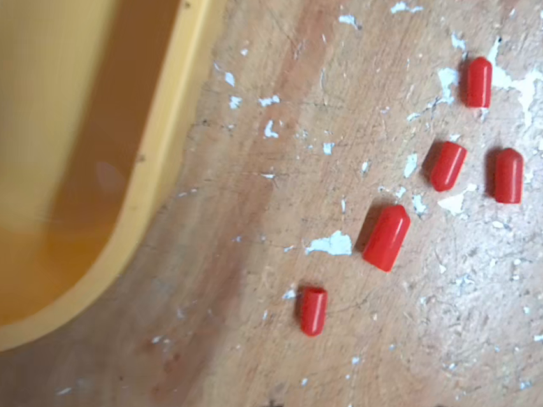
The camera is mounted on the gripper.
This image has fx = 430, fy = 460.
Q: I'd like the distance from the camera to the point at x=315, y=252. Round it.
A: Depth: 17 centimetres.
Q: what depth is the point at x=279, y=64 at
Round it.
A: It's roughly 16 centimetres from the lens.
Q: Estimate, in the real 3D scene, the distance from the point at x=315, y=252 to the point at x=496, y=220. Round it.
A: Roughly 8 centimetres.
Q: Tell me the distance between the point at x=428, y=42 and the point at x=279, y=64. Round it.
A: Roughly 6 centimetres in a straight line.
